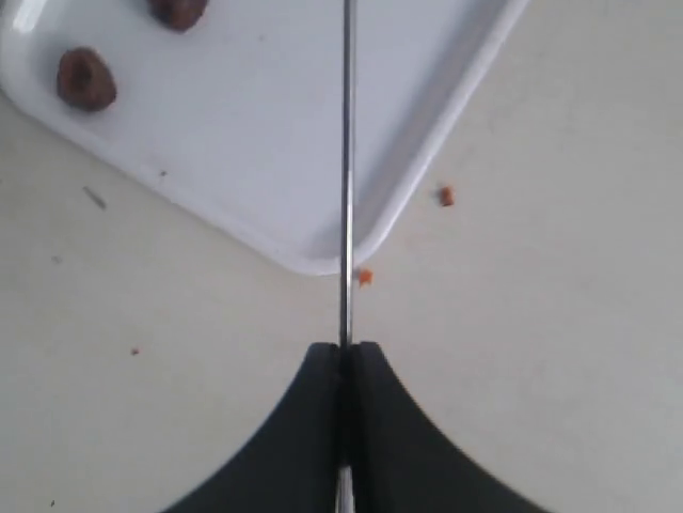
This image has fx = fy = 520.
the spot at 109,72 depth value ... 23.0 cm.
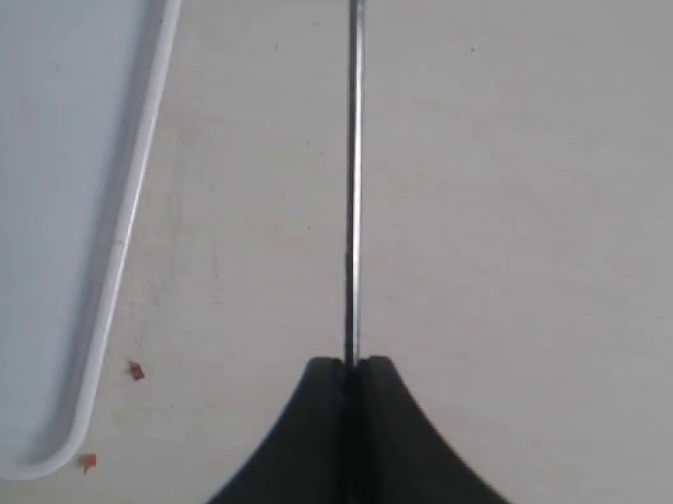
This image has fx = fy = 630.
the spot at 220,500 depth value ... 7.4 cm.
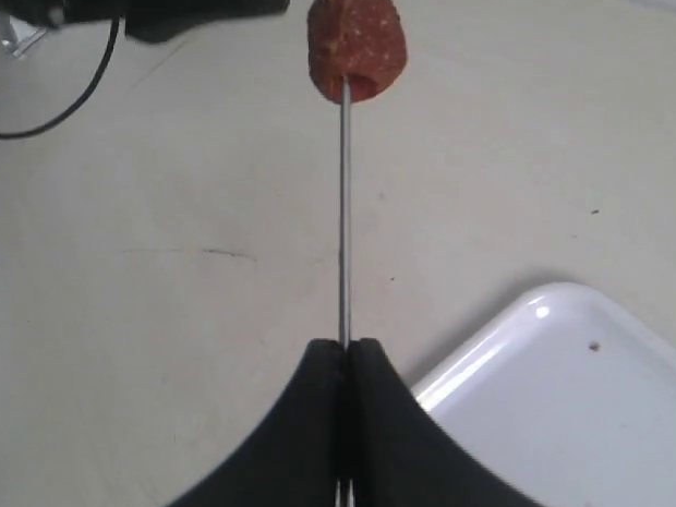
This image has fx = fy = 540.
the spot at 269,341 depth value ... 38.1 cm.
